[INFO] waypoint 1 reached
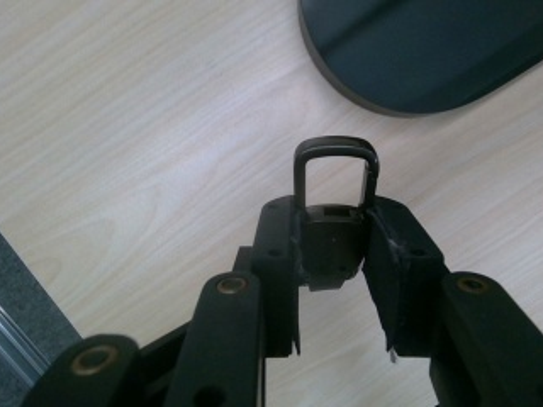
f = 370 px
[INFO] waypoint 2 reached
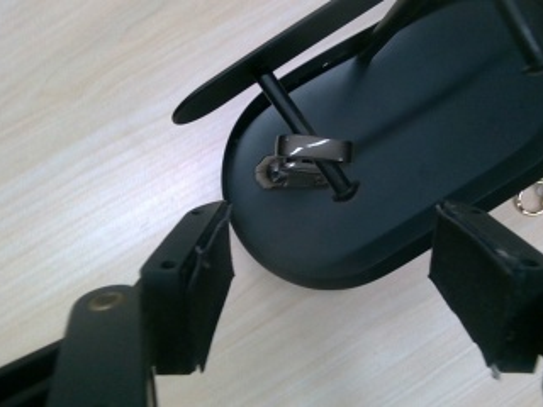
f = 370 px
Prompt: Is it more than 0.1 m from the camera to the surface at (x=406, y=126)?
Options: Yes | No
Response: Yes

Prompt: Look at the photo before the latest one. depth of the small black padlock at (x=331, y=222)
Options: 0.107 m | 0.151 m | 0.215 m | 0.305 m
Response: 0.107 m

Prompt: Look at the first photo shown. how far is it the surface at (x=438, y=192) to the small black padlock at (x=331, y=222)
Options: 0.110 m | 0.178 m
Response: 0.178 m

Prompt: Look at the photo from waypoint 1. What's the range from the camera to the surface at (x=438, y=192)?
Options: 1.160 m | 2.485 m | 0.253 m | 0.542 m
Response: 0.253 m

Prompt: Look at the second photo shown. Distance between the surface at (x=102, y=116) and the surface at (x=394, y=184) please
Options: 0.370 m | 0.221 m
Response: 0.221 m

